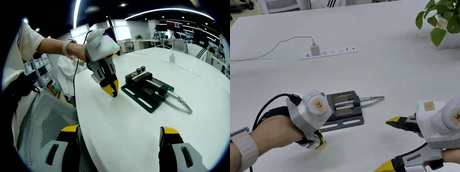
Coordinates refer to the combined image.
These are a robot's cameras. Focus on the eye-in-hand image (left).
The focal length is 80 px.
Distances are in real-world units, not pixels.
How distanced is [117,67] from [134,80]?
0.28 m

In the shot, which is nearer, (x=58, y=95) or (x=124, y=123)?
(x=124, y=123)

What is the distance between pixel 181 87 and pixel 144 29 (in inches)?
252.64

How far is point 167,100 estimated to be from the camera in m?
0.19

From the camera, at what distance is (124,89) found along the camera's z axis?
276 mm

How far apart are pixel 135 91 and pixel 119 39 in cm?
511.7

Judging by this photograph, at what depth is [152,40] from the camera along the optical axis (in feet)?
9.80

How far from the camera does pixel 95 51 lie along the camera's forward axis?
149 millimetres

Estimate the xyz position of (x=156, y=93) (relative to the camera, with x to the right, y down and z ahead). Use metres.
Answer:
(0.110, 0.005, 0.199)

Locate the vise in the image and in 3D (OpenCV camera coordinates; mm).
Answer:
(148, 88), at (90, -8, 219)

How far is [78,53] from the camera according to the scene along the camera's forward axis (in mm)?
177

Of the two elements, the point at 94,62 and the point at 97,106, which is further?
the point at 97,106

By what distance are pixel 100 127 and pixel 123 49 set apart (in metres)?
4.98

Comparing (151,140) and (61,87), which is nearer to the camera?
(151,140)

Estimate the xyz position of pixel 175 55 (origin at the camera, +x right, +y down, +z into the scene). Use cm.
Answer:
(55.1, -34.6, 52.3)

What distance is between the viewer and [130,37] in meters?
4.24

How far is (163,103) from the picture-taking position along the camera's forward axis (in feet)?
0.63

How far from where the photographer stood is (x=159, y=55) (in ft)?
1.81
